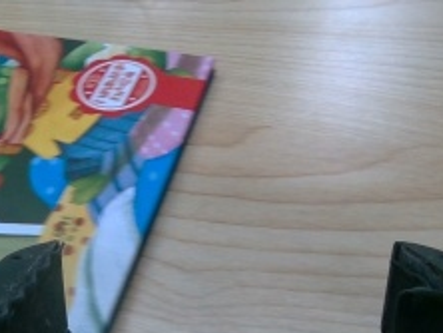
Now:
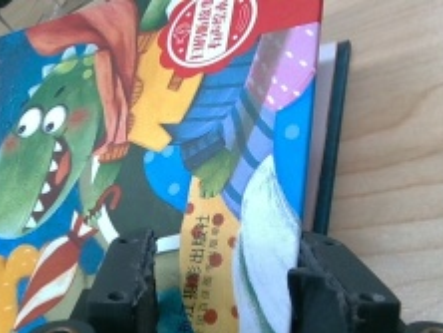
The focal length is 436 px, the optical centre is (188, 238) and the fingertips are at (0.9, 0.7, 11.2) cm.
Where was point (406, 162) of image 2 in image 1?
[229, 177]
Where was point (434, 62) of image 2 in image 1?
[264, 108]
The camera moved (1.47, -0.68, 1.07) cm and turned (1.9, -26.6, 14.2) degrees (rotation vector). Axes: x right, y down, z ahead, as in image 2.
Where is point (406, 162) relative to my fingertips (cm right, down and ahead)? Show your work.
Match in image 1: (229, 177)
Lens distortion: small
With the camera's turn undone = (229, 177) rotated by (-1.9, 26.6, -14.2) degrees = (438, 146)
Shift in x = 438 - 406 = 32 px
Pixels from centre = 438 - 188 = 250 px
Depth = (focal length * move right - pixels from centre * move ahead) / shift = (436 * 1.47 - 250 * 1.07) / 32 = (640.92 - 267.5) / 32 = 373.42 / 32 = 11.7 cm
Right of the camera = (x - centre x) * depth / focal length = (406 - 188) * 11.7 / 436 = 5.8 cm
Down from the camera = (y - centre y) * depth / focal length = (162 - 238) * 11.7 / 436 = -2.0 cm
From the fingertips = (right, down, depth) - fingertips = (5.8, -2.0, 11.7) - (0.9, 0.7, 11.2) = (4.9, -2.7, 0.5) cm
If I closed now, would that point be between the fingertips? no
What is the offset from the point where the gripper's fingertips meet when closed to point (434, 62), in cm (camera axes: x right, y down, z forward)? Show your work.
Match in image 1: (264, 108)
Lens distortion: small, but there's too little parallax to triangulate reliably
Depth: about 13.5 cm
Right of the camera = (x - centre x) * depth / focal length = (434 - 188) * 13.5 / 436 = 7.6 cm
Down from the camera = (y - centre y) * depth / focal length = (62 - 238) * 13.5 / 436 = -5.4 cm
From the fingertips = (right, down, depth) - fingertips = (7.6, -5.4, 13.5) - (0.9, 0.7, 11.2) = (6.7, -6.1, 2.3) cm
If I closed now, would that point be between the fingertips? no
